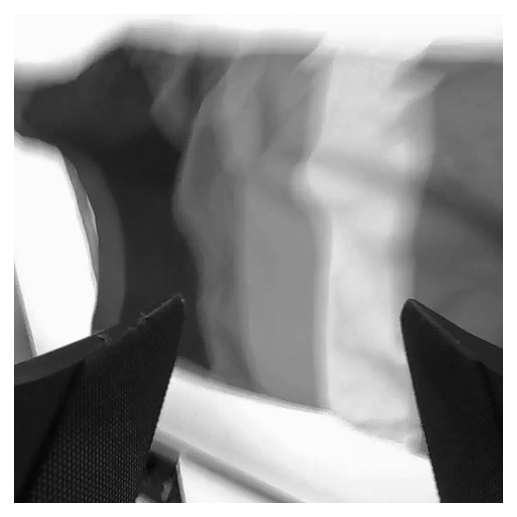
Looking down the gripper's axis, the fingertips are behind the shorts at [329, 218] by eleven centimetres.
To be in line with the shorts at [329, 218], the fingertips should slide two centimetres to the right.
